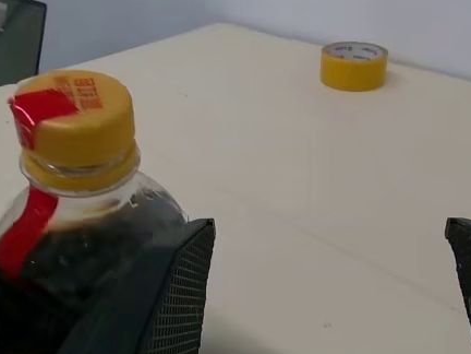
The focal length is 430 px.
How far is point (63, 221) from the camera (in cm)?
13.7
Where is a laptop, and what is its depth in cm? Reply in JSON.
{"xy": [0, 26], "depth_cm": 88.5}
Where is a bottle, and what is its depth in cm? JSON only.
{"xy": [89, 212], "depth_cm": 13.9}
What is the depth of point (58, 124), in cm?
11.8
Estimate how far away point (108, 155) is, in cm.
13.0
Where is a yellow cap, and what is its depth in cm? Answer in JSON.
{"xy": [75, 120], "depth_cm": 12.0}
